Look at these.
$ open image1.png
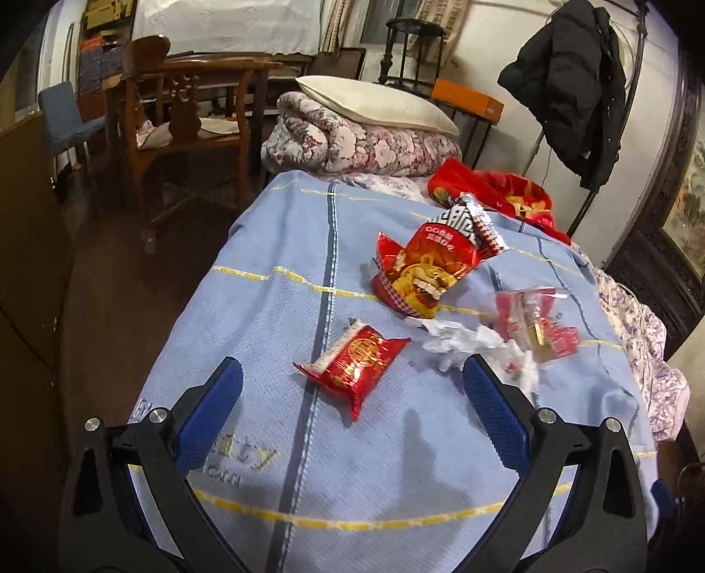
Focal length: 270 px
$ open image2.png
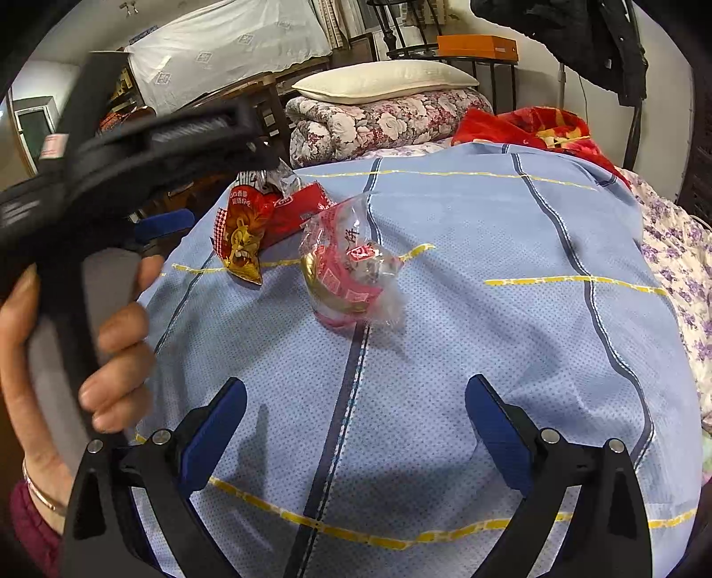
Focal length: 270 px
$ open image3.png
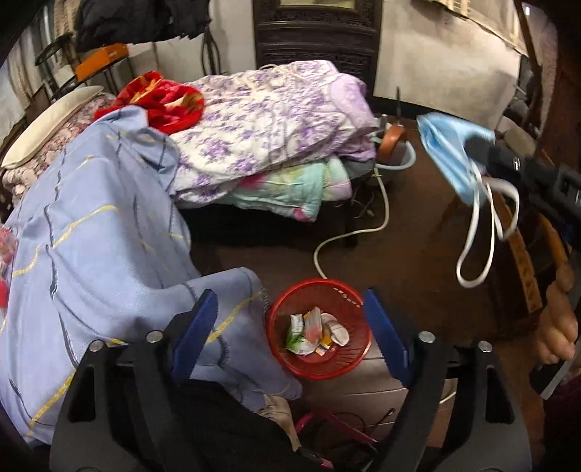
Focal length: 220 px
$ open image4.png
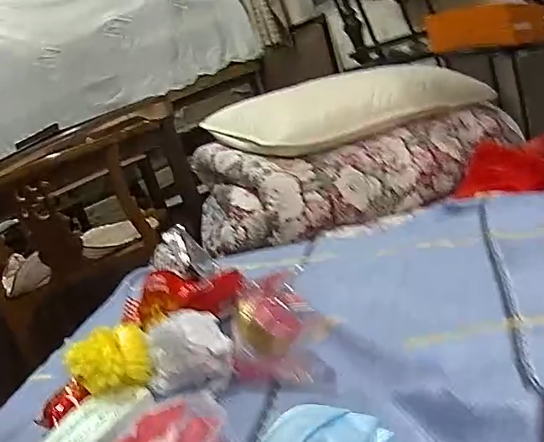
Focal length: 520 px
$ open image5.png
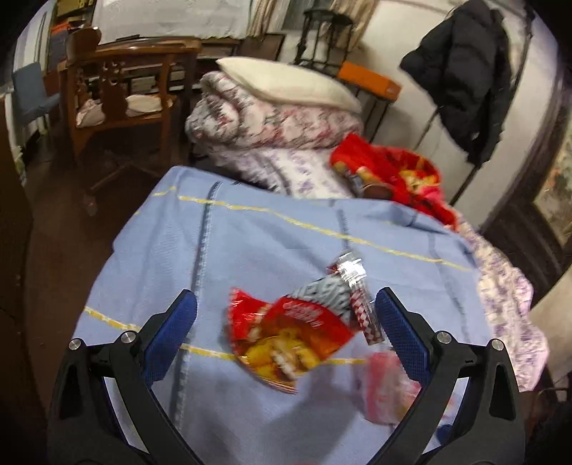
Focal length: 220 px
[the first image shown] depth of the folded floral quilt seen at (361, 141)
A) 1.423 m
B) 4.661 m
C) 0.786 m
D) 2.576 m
C

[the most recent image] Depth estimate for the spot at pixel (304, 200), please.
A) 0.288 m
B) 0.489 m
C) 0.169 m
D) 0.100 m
A

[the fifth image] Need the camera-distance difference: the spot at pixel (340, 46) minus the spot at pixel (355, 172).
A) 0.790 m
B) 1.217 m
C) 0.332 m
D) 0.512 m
D

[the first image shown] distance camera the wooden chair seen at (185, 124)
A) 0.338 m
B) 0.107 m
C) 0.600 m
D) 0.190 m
C

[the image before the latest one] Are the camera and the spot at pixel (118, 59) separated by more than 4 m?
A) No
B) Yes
A

